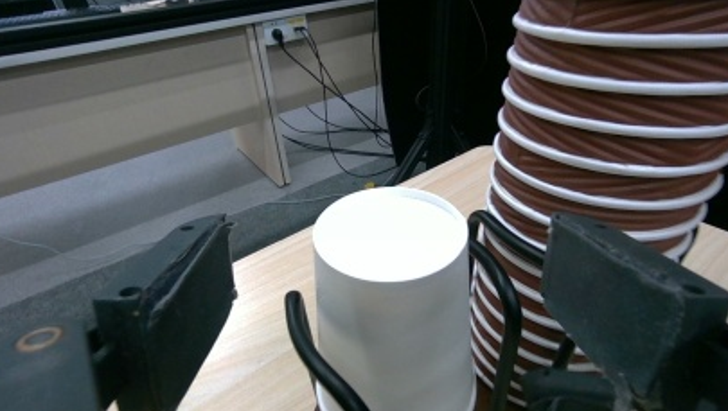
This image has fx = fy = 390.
<question>Range to the surface at (709,92), in cm? Round it.</question>
<answer>12 cm.</answer>
<question>Looking at this photo, what's the depth of the surface at (642,130), in cm? Round it.</question>
<answer>13 cm.</answer>
<question>How far from the camera would you say the surface at (594,78) is, in cm? Round it.</question>
<answer>13 cm.</answer>
<question>Is the surface at (292,45) further away from the camera than the surface at (403,230)? Yes or no?</question>
<answer>Yes.</answer>
<question>distance from camera to the surface at (536,293), in cm? Round it.</question>
<answer>18 cm.</answer>
<question>For this image, determine the depth of the surface at (308,58). Measure in cm. Round it.</question>
<answer>148 cm.</answer>
<question>Tell me the distance between the surface at (292,45) and the surface at (709,92). Measure in cm. Round it.</question>
<answer>147 cm.</answer>
